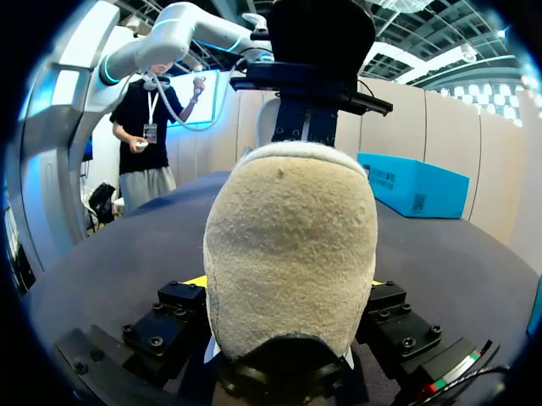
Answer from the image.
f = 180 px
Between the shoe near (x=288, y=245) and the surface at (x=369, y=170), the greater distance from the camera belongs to the surface at (x=369, y=170).
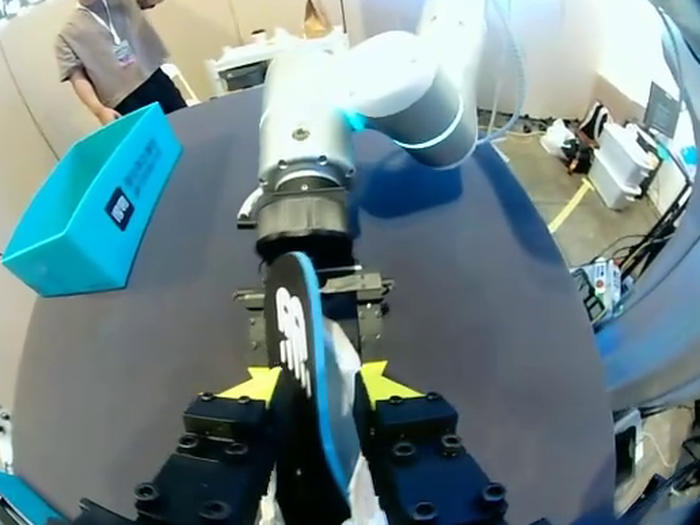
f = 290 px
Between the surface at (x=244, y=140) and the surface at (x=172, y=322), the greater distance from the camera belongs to the surface at (x=244, y=140).
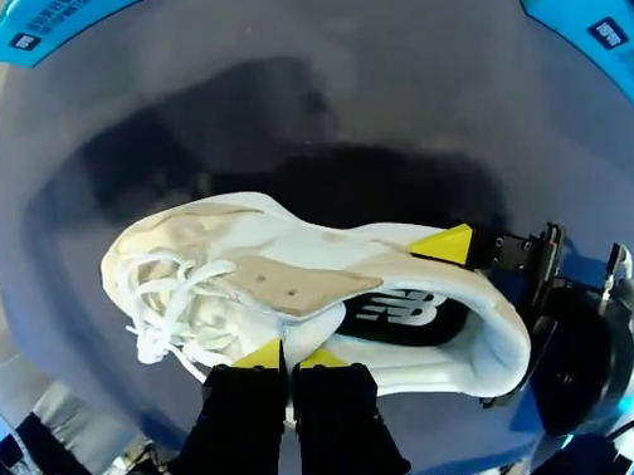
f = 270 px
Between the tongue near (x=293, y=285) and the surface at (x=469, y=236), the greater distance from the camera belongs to the surface at (x=469, y=236).
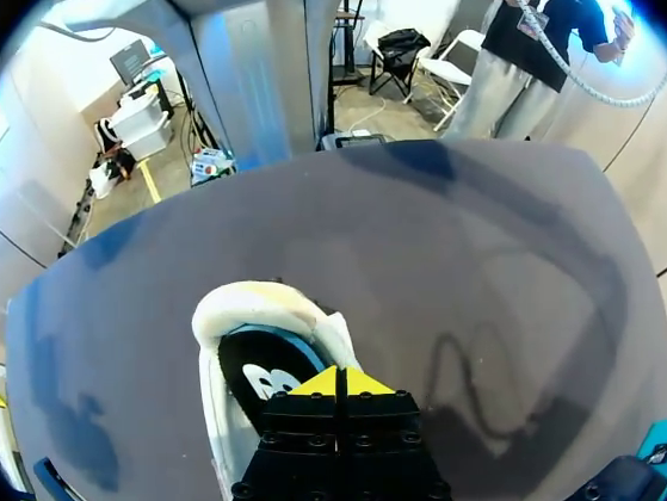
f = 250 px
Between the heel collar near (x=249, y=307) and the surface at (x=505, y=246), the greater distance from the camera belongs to the surface at (x=505, y=246).
